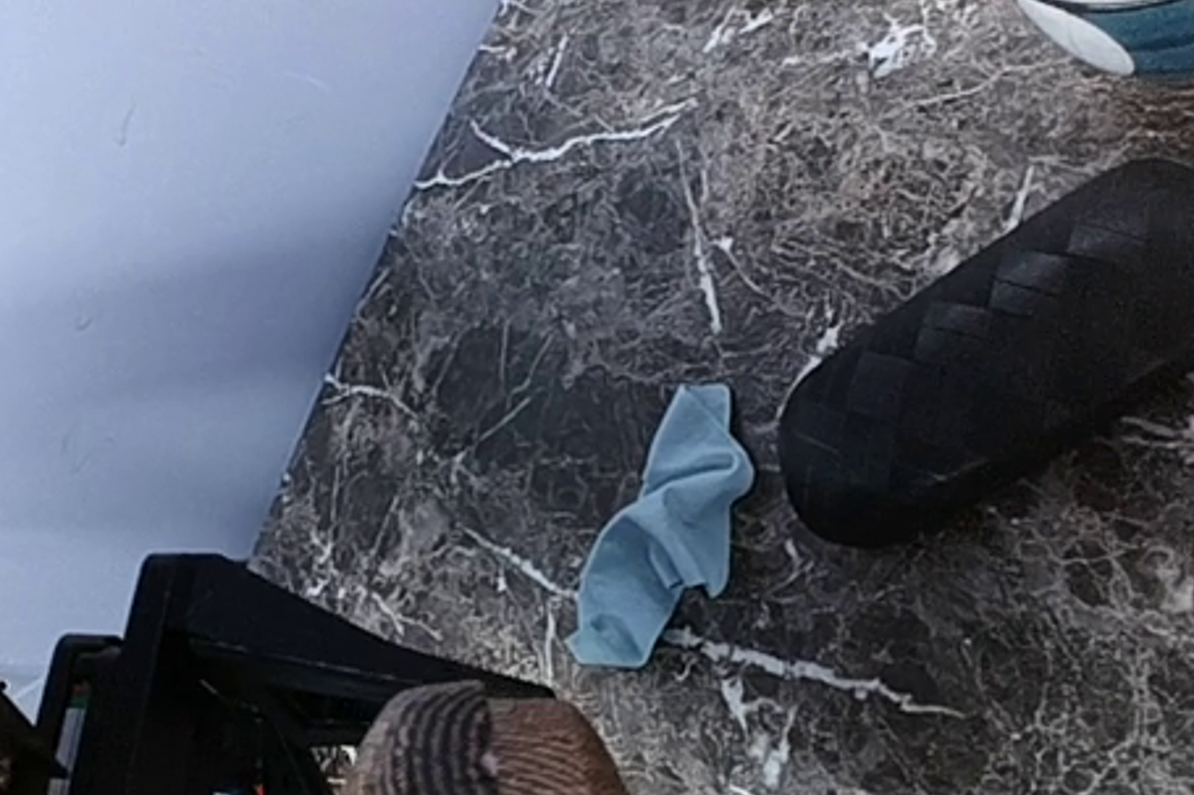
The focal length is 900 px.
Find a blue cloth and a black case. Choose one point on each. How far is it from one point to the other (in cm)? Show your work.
Blue cloth: pixel (665, 547), depth ≈ 32.9 cm
Black case: pixel (1121, 287), depth ≈ 19.2 cm
Offset in the image plane ≈ 12.7 cm
Depth offset = 32.9 − 19.2 = 13.7 cm
Distance = √(offset in the image plane² + depth offset²) = √(12.7² + 13.7²) = 18.7 cm
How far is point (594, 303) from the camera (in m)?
0.436
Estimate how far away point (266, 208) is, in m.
0.663
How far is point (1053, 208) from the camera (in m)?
0.215
